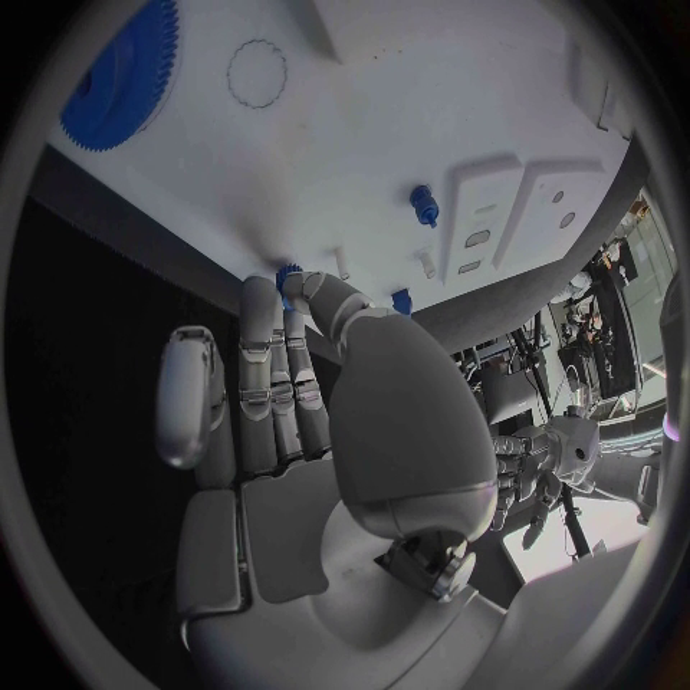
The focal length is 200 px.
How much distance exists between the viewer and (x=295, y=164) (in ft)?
0.24

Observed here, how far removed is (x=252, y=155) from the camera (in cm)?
6.5

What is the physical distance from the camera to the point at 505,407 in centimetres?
108.3

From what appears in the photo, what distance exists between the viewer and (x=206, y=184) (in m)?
0.07

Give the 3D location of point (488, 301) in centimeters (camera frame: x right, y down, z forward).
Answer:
(25.0, -5.9, 26.8)

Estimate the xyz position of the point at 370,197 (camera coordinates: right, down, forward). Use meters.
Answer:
(0.017, -0.067, 0.097)

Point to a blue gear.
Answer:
(121,72)

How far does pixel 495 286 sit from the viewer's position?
0.23m

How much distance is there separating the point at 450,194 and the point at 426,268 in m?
0.06

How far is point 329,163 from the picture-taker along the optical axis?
0.08 m

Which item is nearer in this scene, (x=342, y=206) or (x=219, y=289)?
(x=342, y=206)

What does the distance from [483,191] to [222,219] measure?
0.514ft

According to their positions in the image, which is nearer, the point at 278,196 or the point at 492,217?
the point at 278,196

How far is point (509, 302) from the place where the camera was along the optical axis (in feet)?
0.94

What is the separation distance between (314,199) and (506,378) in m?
1.71

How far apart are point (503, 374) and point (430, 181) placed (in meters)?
1.68

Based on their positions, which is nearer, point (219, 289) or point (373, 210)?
point (373, 210)

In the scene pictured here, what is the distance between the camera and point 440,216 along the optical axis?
11.3 centimetres
